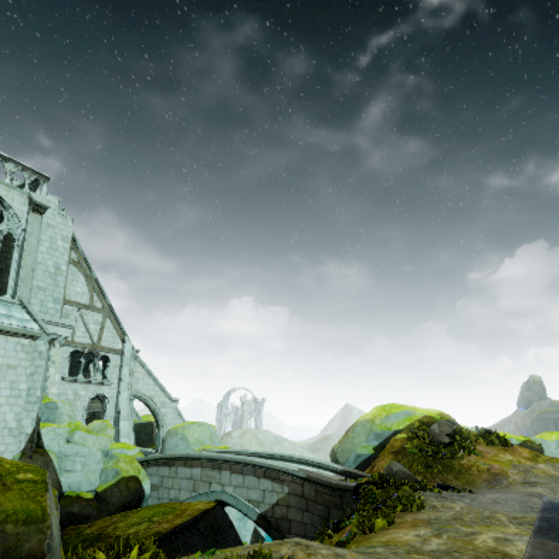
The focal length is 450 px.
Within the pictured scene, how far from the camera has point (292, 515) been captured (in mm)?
16294

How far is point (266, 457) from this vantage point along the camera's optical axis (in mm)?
21004

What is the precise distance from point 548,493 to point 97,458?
18727mm

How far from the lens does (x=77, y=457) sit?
20.2 m

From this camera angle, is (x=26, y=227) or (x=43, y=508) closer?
(x=43, y=508)

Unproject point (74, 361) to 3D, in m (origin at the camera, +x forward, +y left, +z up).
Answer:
(32.34, 14.82, -6.10)

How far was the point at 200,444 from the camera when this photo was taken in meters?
25.7

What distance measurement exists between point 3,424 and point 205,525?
14936 mm

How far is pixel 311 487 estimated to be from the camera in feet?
53.3

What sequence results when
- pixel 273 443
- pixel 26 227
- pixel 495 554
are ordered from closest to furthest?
pixel 495 554 < pixel 26 227 < pixel 273 443

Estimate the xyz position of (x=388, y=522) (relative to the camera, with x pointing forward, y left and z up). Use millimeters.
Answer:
(11024, -2811, -6357)

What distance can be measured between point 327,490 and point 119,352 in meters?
18.3

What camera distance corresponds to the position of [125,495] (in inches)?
746

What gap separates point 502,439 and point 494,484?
5.13m

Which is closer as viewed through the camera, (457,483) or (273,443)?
(457,483)

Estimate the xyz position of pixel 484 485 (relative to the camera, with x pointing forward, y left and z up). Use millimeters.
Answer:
(16569, -7911, -8042)

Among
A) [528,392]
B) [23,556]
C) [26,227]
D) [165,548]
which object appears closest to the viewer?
[23,556]

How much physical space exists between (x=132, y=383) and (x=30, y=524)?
24312 millimetres

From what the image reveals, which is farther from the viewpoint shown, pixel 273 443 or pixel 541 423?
pixel 541 423

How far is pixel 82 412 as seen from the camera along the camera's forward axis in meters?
26.4

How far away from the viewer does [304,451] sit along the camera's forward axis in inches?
2395

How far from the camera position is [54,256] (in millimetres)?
25925

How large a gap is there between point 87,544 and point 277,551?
416 cm
